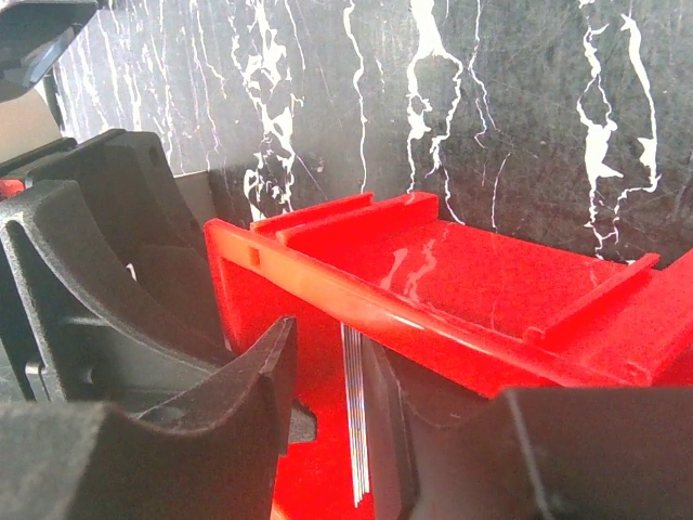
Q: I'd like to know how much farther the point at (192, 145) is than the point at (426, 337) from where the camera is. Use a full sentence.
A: The depth of the point at (192, 145) exceeds that of the point at (426, 337) by 0.23 metres.
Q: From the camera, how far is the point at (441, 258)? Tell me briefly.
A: The point at (441, 258) sits 0.14 metres from the camera.
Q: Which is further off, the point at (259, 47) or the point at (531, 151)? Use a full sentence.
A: In this photo, of the point at (259, 47) and the point at (531, 151), the more distant one is the point at (259, 47).
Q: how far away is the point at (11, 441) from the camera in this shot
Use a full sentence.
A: The point at (11, 441) lies at roughly 0.03 metres from the camera.
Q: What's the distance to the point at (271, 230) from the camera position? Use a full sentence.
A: The point at (271, 230) appears at a camera distance of 0.15 metres.
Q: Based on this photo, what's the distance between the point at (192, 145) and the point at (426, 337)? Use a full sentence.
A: The distance from the point at (192, 145) to the point at (426, 337) is 0.28 metres.
